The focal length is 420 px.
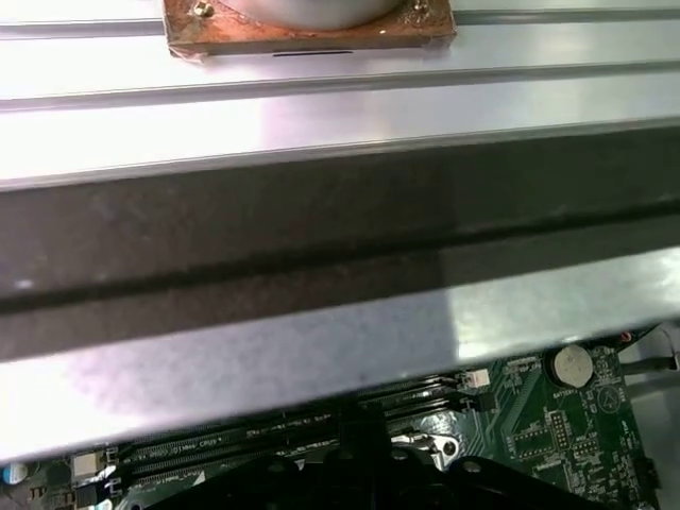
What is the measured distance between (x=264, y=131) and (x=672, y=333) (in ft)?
0.81

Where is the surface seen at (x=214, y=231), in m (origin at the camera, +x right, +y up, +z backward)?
(-0.009, 0.002, -0.031)

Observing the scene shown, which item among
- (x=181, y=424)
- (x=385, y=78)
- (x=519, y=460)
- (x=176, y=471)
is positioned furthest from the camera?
(x=385, y=78)

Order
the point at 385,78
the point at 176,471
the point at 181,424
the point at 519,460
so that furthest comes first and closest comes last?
the point at 385,78 → the point at 519,460 → the point at 176,471 → the point at 181,424

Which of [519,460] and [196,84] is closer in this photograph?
[519,460]

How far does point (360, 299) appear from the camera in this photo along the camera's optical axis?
0.03 metres

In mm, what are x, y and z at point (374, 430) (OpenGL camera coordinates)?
(11, -53, -129)

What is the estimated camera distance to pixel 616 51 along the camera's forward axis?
10.44 inches

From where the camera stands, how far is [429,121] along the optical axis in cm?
23.3

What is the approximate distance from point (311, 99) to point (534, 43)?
14.6 cm

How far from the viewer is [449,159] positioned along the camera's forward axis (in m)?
0.04

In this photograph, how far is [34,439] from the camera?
2.8cm

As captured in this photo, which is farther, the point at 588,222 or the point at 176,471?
the point at 176,471

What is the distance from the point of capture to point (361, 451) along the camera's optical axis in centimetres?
11.2

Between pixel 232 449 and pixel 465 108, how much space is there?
21.1cm

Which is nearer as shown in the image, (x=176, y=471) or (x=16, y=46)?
(x=176, y=471)

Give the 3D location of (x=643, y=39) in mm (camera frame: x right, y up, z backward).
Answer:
(198, 142, -271)

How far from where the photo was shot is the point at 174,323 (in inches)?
1.19

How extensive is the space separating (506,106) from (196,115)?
0.569 feet

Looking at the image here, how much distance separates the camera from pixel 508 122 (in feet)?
0.80

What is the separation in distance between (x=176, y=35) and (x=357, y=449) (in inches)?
8.10

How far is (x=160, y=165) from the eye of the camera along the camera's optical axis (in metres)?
0.20

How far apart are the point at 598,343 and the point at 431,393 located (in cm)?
9.0
